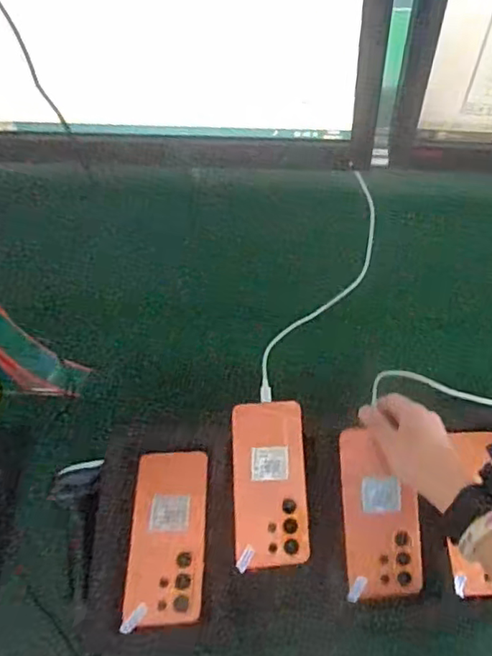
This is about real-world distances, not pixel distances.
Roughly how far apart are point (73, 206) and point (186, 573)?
0.423 meters

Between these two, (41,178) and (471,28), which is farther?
(41,178)

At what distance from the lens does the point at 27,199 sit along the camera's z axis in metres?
0.664

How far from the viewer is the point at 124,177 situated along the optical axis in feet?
2.250

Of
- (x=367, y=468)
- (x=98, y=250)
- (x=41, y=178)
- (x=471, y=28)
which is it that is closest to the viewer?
(x=471, y=28)

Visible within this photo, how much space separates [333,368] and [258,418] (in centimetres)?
10.1

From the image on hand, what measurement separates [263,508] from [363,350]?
0.663 feet

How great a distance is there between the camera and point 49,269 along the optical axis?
72.5 centimetres

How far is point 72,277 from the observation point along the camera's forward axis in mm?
742

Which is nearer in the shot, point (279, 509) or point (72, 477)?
point (279, 509)

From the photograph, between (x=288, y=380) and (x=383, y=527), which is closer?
(x=383, y=527)

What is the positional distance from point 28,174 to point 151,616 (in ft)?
1.544

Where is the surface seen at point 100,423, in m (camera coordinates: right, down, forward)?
(-0.190, 0.126, 0.821)

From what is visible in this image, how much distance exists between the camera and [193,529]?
633mm

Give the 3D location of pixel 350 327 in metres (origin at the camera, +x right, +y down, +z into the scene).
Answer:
(0.122, -0.003, 0.638)

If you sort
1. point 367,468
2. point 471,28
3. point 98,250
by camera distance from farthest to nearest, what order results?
point 98,250 → point 367,468 → point 471,28

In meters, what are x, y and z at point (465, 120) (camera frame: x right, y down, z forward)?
(0.152, -0.143, 0.367)

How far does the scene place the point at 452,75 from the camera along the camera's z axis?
33.7 centimetres

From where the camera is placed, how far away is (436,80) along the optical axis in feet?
1.118

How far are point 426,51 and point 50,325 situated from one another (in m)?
0.576

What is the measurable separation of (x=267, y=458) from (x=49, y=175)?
39.2cm

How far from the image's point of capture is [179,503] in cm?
64.9

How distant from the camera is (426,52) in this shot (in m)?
0.326
